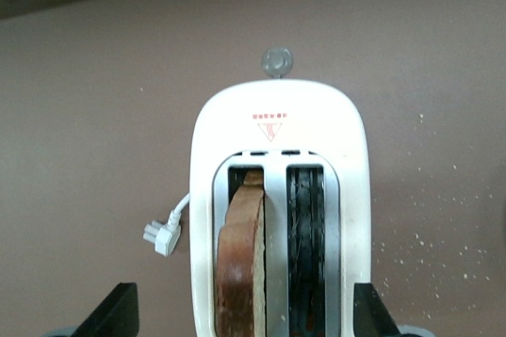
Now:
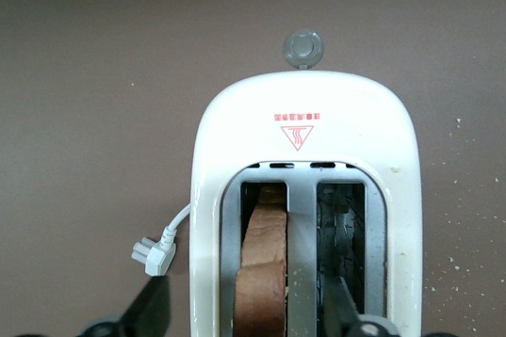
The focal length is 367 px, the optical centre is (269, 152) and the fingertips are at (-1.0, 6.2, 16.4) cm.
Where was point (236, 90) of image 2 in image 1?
[224, 96]
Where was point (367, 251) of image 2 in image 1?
[326, 219]
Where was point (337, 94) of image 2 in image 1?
[301, 97]
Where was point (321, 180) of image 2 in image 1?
[290, 164]
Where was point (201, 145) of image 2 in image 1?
[196, 140]
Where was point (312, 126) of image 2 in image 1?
[281, 123]
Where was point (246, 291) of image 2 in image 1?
[227, 239]
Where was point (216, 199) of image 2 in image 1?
[208, 181]
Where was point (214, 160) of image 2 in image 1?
[207, 150]
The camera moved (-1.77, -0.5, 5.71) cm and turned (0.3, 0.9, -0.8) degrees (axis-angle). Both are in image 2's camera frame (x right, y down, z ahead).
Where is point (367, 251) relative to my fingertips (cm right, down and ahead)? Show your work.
In image 1: (326, 219)
Lens distortion: small
Corrected for the turn = (326, 219) rotated by (-0.3, -0.9, 0.8) degrees = (319, 222)
Parallax in x = 319 - 367 = -48 px
Pixels from centre = 319 - 269 = 50 px
Depth = (focal length * move right - pixels from centre * move ahead) / parallax = (367 * (-1.77) - 50 * 5.71) / (-48) = (-649.59 - 285.5) / (-48) = -935.09 / (-48) = 19.5 cm
Right of the camera = (x - centre x) * depth / focal length = (367 - 269) * 19.5 / 367 = 5.2 cm
Down from the camera = (y - centre y) * depth / focal length = (251 - 152) * 19.5 / 367 = 5.3 cm
From the fingertips = (right, down, depth) - fingertips = (5.2, 5.3, 19.5) - (-1.0, 6.2, 16.4) = (6.2, -0.9, 3.1) cm
If I closed now, would that point be between the fingertips? no
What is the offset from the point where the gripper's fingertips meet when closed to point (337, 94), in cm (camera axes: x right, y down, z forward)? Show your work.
In image 1: (301, 97)
Lens distortion: small
Corrected for the turn = (301, 97) rotated by (-0.3, -0.9, 0.8) degrees = (296, 99)
Parallax in x = 296 - 337 = -41 px
Pixels from centre = 296 - 269 = 27 px
Depth = (focal length * move right - pixels from centre * move ahead) / parallax = (367 * (-1.77) - 27 * 5.71) / (-41) = (-649.59 - 154.17) / (-41) = -803.76 / (-41) = 19.6 cm
Right of the camera = (x - centre x) * depth / focal length = (337 - 269) * 19.6 / 367 = 3.6 cm
Down from the camera = (y - centre y) * depth / focal length = (94 - 152) * 19.6 / 367 = -3.1 cm
From the fingertips = (right, down, depth) - fingertips = (3.6, -3.1, 19.6) - (-1.0, 6.2, 16.4) = (4.6, -9.3, 3.2) cm
If I closed now, would that point be between the fingertips? no
